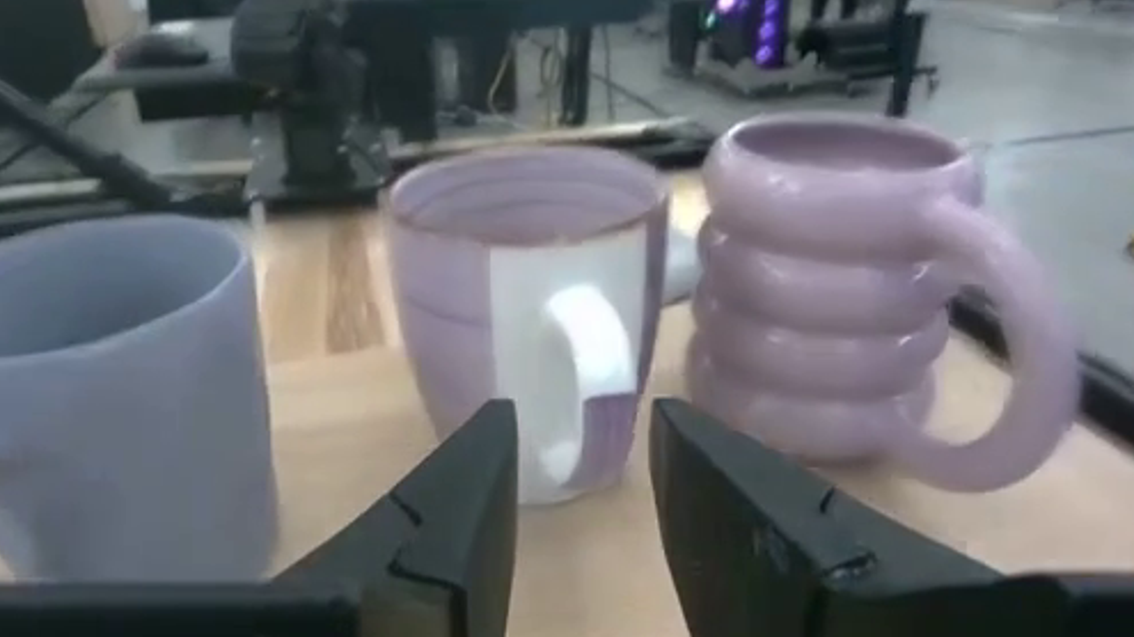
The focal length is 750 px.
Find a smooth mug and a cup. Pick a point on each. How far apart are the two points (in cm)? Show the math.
Smooth mug: pixel (67, 354), depth: about 15.8 cm
Cup: pixel (516, 294), depth: about 19.4 cm
Offset in the image plane: about 9.7 cm
Depth offset = 19.4 - 15.8 = 3.6 cm
Distance = sqrt(offset in the image plane^2 + depth offset^2) = sqrt(9.7^2 + 3.6^2) = 10.3 cm
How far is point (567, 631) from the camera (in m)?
0.21
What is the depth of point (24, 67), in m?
3.51
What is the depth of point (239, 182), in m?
0.66
